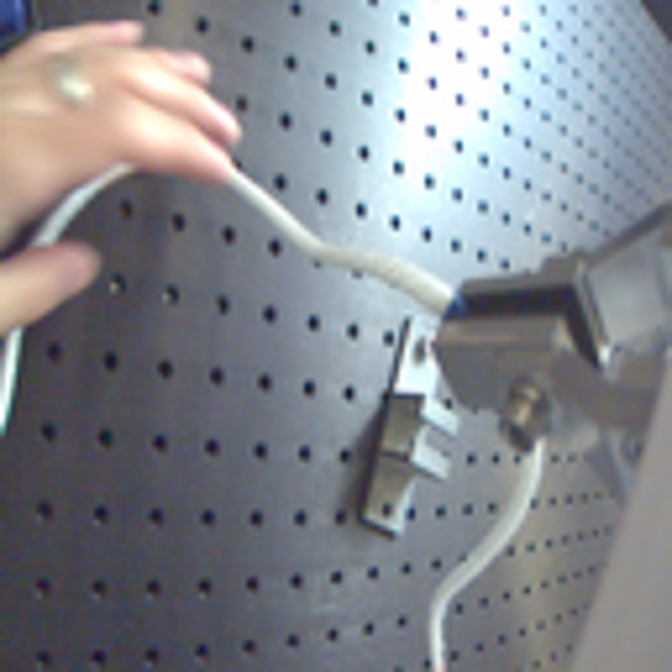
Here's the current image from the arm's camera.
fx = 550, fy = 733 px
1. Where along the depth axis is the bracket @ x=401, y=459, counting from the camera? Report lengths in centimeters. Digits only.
28.2
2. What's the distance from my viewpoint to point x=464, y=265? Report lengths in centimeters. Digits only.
34.4
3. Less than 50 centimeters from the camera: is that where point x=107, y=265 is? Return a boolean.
True
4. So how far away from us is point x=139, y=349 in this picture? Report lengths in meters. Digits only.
0.227
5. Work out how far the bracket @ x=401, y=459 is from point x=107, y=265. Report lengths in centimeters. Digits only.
16.1
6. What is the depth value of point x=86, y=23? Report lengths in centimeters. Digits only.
21.1
